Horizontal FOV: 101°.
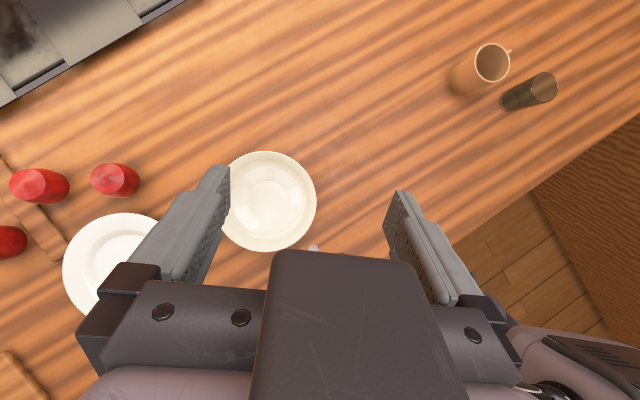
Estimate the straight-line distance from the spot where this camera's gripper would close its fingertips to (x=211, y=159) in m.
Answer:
0.533

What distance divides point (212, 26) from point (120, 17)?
0.184m

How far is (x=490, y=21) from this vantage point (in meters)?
0.679

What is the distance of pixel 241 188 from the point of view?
0.616 metres

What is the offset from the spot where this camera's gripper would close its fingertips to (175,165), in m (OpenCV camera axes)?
(-0.329, -0.079, 0.454)

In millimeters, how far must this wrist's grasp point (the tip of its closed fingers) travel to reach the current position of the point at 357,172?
516

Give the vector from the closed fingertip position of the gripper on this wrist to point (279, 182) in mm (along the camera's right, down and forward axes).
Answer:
(-92, -41, 473)

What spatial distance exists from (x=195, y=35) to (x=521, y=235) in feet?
6.662

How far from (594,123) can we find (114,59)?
48.02 inches

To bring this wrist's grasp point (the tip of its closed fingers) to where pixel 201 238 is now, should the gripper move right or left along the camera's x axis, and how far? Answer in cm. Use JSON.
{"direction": "left", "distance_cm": 4.0}

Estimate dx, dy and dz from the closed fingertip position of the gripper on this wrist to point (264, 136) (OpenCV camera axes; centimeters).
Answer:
(-12.7, -15.0, 47.3)

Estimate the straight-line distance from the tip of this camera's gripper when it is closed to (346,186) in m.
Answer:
0.506

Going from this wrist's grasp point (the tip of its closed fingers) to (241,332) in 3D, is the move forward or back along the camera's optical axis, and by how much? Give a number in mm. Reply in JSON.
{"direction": "back", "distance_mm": 97}

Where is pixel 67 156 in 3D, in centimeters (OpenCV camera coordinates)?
(-55.8, -9.6, 58.6)

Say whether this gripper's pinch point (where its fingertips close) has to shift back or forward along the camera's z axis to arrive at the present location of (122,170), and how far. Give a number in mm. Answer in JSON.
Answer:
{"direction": "forward", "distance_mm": 389}

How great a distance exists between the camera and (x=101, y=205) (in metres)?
0.599

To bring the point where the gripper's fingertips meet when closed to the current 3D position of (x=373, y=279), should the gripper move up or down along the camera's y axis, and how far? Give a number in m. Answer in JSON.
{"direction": "down", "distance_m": 0.017}

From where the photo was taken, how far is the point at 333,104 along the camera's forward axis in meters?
0.645

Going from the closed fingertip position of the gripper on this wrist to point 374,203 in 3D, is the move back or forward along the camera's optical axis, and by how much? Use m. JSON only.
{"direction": "forward", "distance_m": 0.510}

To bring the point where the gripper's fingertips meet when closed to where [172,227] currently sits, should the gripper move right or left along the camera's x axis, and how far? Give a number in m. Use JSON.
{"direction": "left", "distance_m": 0.050}
